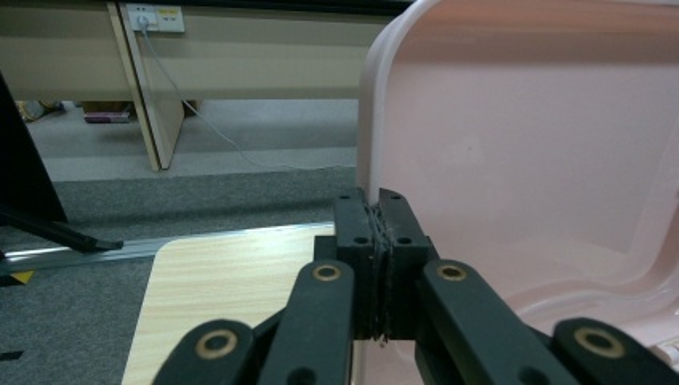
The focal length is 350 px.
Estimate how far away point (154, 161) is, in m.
1.533
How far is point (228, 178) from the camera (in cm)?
155.1
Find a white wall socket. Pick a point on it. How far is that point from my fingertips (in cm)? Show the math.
Where the fingertips would meet: pixel (368, 215), depth ≈ 11.4 cm
White wall socket: pixel (157, 16), depth ≈ 118.5 cm
Ahead = object depth - fingertip depth = 118.5 - 11.4 = 107.1 cm
Right of the fingertips ≈ -63.4 cm
Down from the fingertips ≈ -61.2 cm
Distance = √(ahead² + right² + down²) = √(107.1² + (-63.4)² + (-61.2)²) = 138.7 cm
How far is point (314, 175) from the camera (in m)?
1.633
